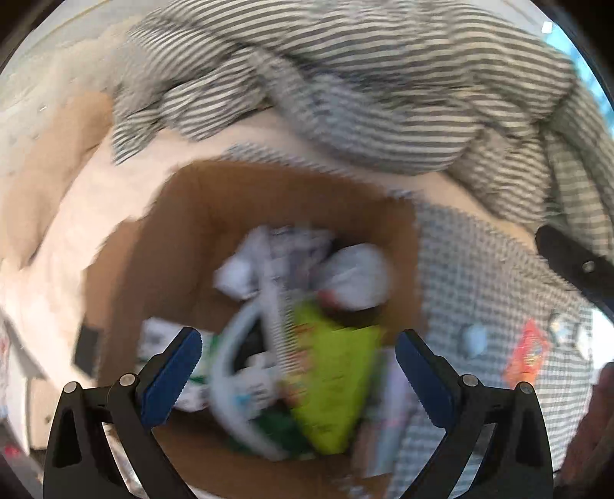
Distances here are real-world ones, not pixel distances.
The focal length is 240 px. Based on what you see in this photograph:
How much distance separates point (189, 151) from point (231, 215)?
25.3cm

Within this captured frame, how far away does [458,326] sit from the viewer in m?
0.278

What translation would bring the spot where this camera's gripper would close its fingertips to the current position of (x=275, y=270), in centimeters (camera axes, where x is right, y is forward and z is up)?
(-2.4, 11.4, 2.7)

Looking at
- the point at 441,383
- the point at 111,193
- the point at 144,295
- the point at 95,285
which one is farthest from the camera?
the point at 111,193

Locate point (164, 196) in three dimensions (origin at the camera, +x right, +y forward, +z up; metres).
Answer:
(-0.134, 0.203, 0.066)

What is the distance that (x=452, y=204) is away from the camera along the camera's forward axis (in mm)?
362

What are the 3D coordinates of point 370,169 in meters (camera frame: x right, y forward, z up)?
(0.122, 0.373, 0.160)

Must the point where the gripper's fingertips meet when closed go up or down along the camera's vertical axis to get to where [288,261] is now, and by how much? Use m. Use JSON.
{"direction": "up", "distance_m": 0.036}

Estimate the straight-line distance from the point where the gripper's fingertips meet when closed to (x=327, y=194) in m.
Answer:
0.134

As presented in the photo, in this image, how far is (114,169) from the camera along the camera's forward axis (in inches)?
15.96

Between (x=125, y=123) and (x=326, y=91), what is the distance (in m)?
0.509

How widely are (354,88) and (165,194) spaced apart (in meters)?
0.321

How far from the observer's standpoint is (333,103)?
311 mm

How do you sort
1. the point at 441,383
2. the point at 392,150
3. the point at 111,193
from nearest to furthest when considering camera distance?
1. the point at 441,383
2. the point at 392,150
3. the point at 111,193

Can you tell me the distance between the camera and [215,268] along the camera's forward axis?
305 millimetres

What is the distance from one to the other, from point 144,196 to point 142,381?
42.2 centimetres

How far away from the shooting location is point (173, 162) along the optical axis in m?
0.403

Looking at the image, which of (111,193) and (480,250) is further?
(111,193)

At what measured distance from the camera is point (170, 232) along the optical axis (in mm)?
222

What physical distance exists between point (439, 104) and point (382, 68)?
0.100m

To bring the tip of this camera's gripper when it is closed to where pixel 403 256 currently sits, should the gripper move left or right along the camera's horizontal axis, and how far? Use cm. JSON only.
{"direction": "right", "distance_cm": 8.5}

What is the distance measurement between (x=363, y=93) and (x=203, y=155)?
0.319m

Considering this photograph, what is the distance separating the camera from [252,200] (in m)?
0.254

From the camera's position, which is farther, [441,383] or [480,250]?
[480,250]

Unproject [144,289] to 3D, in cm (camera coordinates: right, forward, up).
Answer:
(-14.4, 18.6, -2.6)

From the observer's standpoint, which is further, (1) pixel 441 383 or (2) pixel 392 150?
(2) pixel 392 150

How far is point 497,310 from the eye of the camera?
0.283 m
